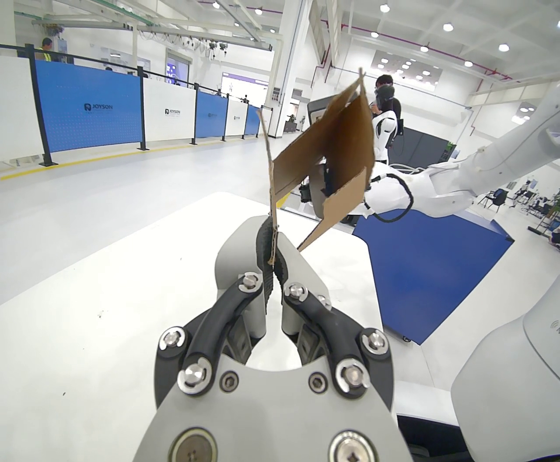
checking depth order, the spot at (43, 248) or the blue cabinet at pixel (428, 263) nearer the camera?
The blue cabinet at pixel (428, 263) is closer to the camera.

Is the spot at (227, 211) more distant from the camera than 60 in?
No

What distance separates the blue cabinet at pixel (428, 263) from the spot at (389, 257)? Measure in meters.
Roughly 0.183 m.

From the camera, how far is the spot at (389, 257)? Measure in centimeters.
The spot at (389, 257) sits about 112.7 cm away.

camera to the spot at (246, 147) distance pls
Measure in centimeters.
That's 548.1 cm.

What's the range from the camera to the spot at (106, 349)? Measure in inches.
Looks like 10.6 in.

